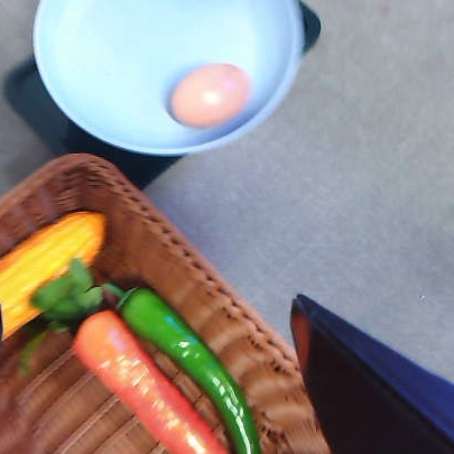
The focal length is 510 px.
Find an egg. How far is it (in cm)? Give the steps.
Location: (211, 95)
Endpoints: (173, 95), (249, 95)
Size in the image = 249 - 173 = 76 px
True size: about 5.2 cm
Distance from the camera = focal length * true size / size in the image = 510 * 5.2 / 76 = 34.9 cm
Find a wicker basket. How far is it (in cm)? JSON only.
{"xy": [54, 411], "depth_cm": 36.2}
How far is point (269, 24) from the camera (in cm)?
36.1
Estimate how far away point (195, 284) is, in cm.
35.0
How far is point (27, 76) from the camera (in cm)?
47.4
